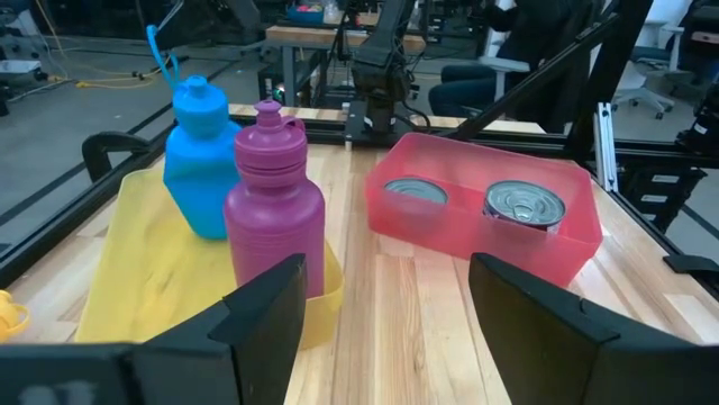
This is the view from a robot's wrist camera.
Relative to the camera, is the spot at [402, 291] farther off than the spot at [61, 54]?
No.

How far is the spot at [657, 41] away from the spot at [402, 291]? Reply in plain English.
The distance is about 4465 mm.

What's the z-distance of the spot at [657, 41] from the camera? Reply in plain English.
It's about 3440 mm away.

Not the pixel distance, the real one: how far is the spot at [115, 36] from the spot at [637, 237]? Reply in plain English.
Roughly 5662 mm in a straight line.

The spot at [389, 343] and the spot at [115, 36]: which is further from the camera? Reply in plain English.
I'd go with the spot at [115, 36].

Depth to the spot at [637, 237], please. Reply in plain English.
Looks like 473 mm.

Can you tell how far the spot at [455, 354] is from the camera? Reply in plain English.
Somewhere near 316 mm.

